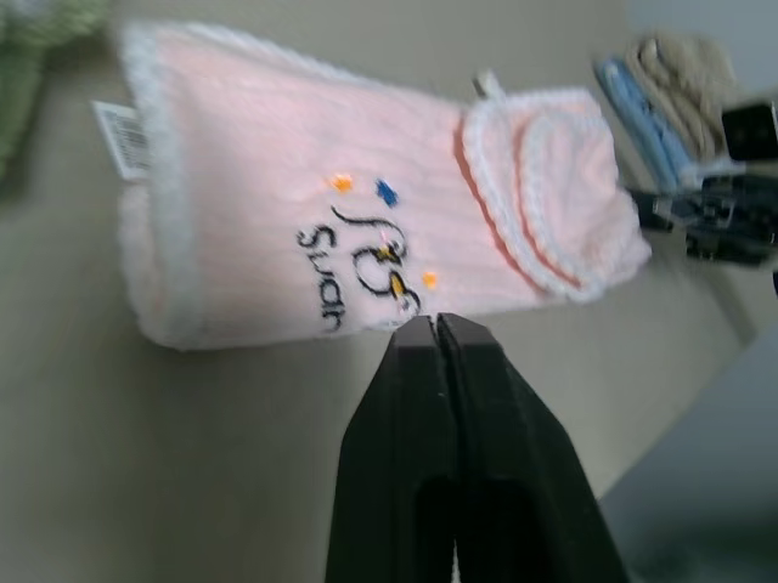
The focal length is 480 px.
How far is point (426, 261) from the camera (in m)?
0.193
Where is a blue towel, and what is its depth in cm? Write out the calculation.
Location: (658, 142)
Edges: (610, 59), (680, 181)
Size in pixels = √((680 - 610)² + (181 - 59)²) = 141 px
Physical size ≈ 14.7 cm
Depth = focal length × physical size / size in pixels = 480 × 14.7 / 141 = 50.0 cm
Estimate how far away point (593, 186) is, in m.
0.286
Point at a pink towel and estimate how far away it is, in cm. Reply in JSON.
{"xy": [317, 199], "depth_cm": 16.9}
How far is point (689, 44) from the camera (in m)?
0.459
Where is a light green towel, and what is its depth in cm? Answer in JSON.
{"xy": [33, 24], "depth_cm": 12.6}
